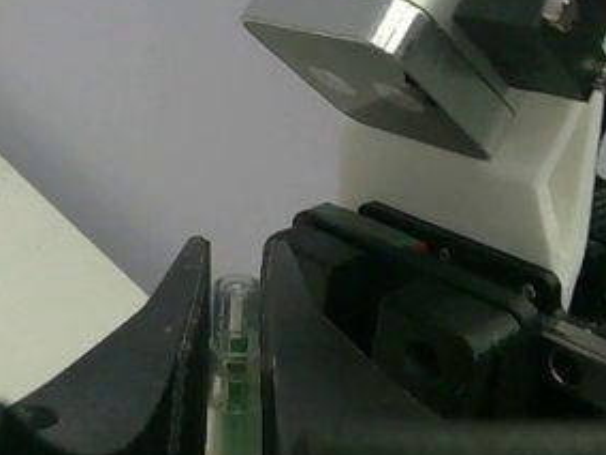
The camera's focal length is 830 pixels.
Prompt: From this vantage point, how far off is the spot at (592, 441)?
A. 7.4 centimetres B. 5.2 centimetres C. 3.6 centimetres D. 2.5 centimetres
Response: C

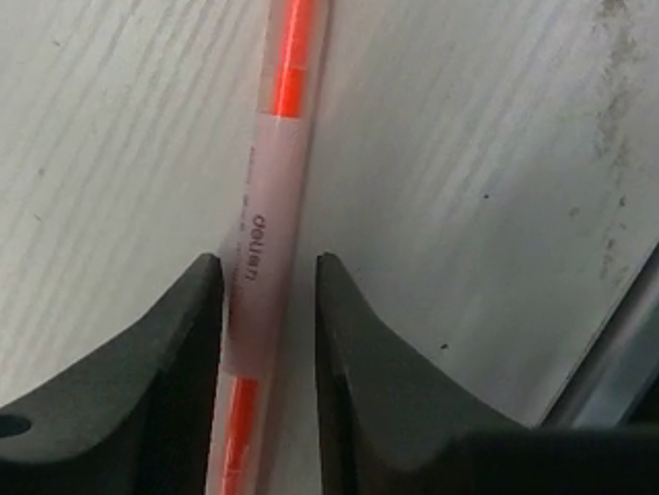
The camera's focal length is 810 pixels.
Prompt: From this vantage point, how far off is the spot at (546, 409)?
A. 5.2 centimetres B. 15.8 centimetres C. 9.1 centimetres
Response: B

